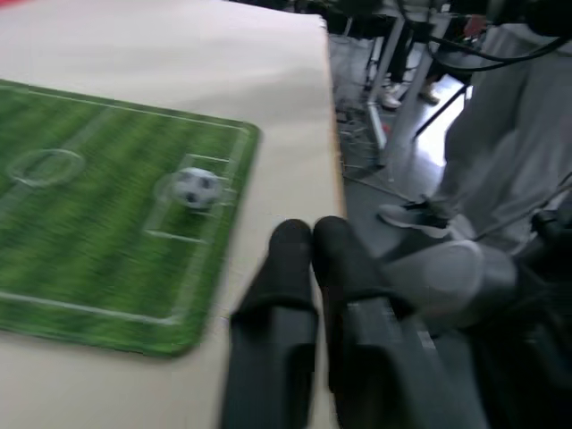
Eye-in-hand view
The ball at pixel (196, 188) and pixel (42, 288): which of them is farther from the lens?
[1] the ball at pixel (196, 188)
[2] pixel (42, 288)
1

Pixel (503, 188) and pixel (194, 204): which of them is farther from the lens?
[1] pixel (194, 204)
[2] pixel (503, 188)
2

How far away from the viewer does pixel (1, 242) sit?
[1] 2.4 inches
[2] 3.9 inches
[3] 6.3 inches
3

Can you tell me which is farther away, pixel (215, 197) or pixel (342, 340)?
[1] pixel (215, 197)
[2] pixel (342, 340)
1

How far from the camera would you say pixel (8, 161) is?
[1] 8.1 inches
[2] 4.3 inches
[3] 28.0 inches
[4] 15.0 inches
1

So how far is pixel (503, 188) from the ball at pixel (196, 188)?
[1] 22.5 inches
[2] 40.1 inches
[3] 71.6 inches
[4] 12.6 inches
2

